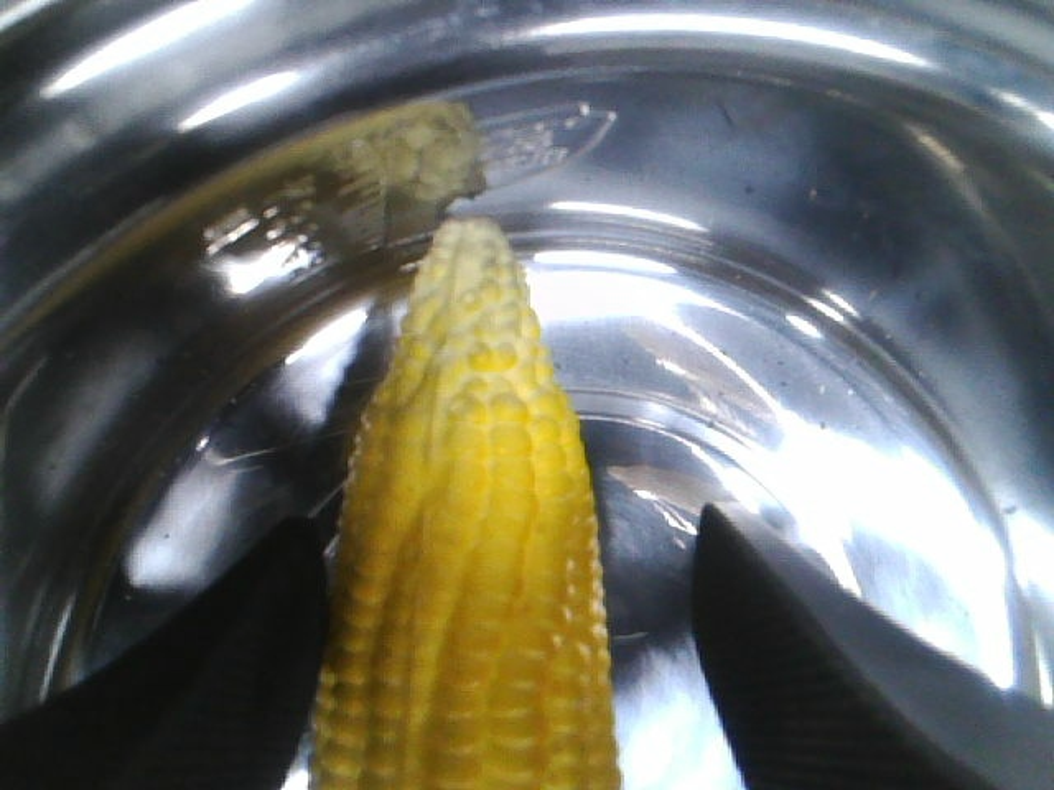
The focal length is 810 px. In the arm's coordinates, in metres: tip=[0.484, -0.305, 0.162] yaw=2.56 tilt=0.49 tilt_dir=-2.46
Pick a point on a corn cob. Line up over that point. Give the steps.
Corn cob: pixel (466, 673)
Spot straight below the gripper: (510, 563)
Offset right in the picture ≈ -0.009 m
Offset up in the picture ≈ -0.010 m
Picture right, in the arm's axes = (cos(yaw), sin(yaw)) = (cos(2.56), sin(2.56)) = (-0.836, 0.549)
Picture up, in the arm's axes = (-sin(yaw), cos(yaw)) = (-0.549, -0.836)
Move = offset right × picture right + offset up × picture up = -0.009 × (-0.836, 0.549) + (-0.010) × (-0.549, -0.836) = (0.013, 0.003) m
New position = tip + move = (0.484, -0.305) + (0.013, 0.003) = (0.497, -0.302) m
Length of the move = √(0.013² + 0.003²) = 0.013 m
Lined up already (within 0.02 m)? 0.013 < 0.02, so yes
